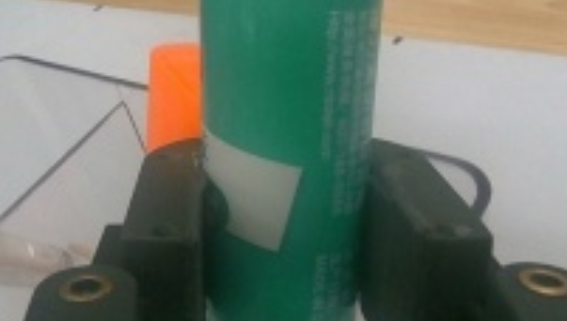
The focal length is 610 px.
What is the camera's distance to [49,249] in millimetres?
136

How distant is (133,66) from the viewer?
333 mm

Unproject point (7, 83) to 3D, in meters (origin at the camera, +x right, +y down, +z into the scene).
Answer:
(-0.072, -0.020, 0.156)

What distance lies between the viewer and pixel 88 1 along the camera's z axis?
0.448 m

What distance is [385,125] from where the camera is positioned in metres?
0.267

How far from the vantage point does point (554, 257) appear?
0.679 feet

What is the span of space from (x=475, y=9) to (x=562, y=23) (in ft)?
0.152

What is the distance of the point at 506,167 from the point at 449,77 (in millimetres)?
60

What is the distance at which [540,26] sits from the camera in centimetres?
34.0

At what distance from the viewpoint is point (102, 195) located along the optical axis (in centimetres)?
14.6

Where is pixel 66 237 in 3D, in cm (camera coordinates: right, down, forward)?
(-5.1, 1.8, 14.0)

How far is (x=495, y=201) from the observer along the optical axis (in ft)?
0.746

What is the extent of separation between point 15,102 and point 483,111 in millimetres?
187

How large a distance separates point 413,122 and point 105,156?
157 millimetres

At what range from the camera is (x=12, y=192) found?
16.2 centimetres

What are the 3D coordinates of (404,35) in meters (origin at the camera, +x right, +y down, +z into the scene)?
(0.067, -0.070, 0.355)
